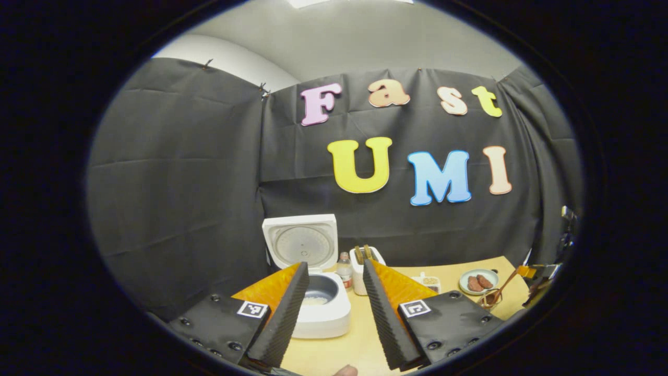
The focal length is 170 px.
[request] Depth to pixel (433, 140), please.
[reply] 76.8 centimeters
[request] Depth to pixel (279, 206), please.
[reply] 107.8 centimeters
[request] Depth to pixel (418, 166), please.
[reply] 81.0 centimeters
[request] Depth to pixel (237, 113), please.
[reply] 92.3 centimeters
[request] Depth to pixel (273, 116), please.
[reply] 113.5 centimeters
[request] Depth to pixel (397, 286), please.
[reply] 9.1 centimeters
